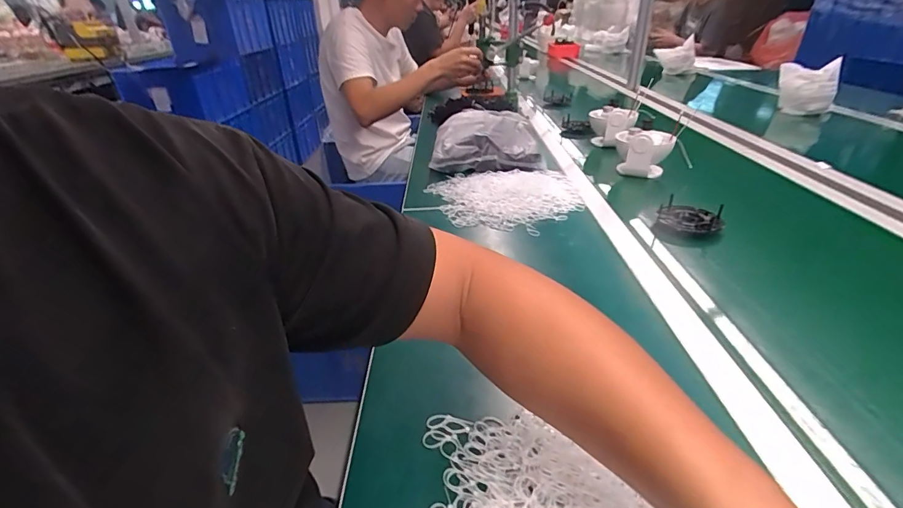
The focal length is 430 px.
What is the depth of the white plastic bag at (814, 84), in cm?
136.0
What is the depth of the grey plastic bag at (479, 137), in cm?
105.9
